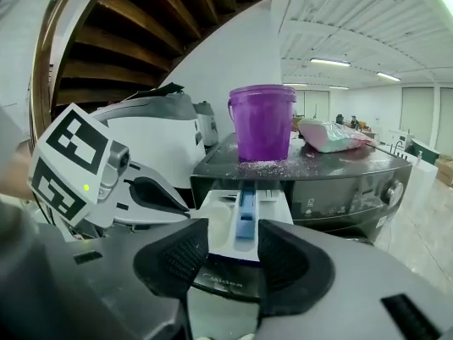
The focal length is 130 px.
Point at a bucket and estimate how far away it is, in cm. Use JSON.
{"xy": [261, 114], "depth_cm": 25.5}
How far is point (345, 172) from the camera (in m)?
0.202
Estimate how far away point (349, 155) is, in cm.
28.0
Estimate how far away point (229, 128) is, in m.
1.671
